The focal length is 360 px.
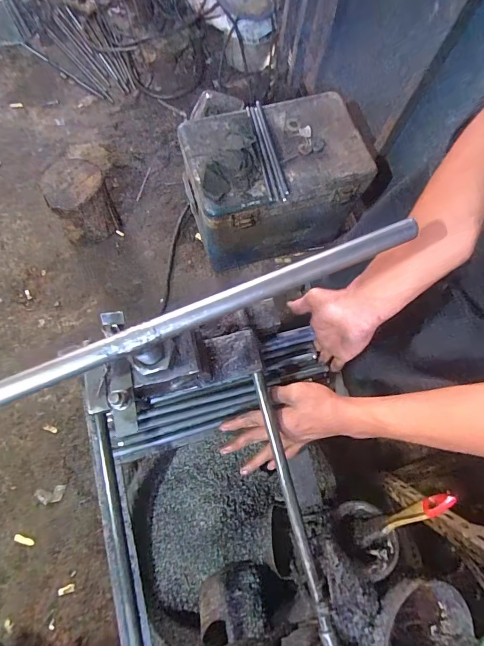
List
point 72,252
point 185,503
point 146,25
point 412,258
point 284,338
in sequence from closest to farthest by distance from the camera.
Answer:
point 412,258
point 284,338
point 185,503
point 72,252
point 146,25

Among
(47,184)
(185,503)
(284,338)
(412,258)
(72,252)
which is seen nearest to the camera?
(412,258)

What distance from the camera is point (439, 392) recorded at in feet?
1.278

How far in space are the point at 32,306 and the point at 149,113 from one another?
915 mm

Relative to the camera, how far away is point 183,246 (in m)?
1.321

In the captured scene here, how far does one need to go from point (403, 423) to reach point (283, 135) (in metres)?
0.891

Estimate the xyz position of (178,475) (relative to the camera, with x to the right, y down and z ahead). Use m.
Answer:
(-0.165, 0.397, 0.952)

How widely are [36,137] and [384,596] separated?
176.9 centimetres

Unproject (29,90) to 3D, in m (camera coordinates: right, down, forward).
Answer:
(-0.884, -0.971, 1.503)

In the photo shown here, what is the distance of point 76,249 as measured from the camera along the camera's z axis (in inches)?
50.76

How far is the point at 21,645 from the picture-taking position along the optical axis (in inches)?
38.07

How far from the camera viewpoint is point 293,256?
1336 millimetres

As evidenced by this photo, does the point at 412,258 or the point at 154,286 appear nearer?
the point at 412,258

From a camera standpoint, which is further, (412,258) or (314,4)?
(314,4)

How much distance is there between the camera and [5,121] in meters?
1.470

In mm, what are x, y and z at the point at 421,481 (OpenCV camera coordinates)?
(529, 464, 1072)

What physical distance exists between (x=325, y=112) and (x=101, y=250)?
0.863m

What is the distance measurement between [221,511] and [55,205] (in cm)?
100.0

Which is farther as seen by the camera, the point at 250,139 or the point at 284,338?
the point at 250,139

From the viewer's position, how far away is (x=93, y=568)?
1.017 m

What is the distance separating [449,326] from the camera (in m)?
0.618

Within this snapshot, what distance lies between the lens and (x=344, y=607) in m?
0.424

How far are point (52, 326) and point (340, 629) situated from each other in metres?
1.155
